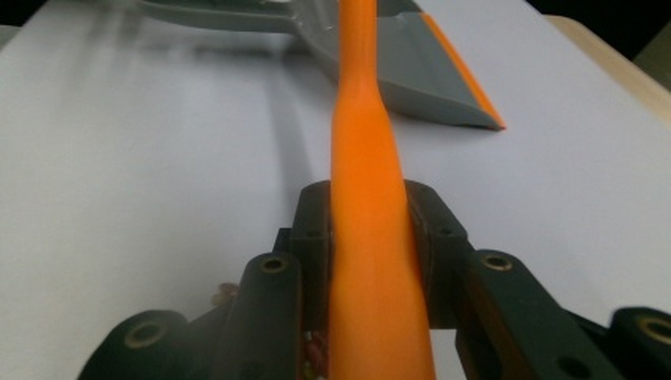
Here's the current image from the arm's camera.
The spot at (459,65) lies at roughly 28.9 cm from the camera.
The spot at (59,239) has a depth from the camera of 15.1 cm.
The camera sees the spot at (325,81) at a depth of 25.8 cm.
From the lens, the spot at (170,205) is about 17.0 cm away.
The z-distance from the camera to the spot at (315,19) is 28.3 cm.
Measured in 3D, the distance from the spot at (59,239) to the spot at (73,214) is 1.4 cm.
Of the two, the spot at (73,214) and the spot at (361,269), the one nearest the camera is the spot at (361,269).
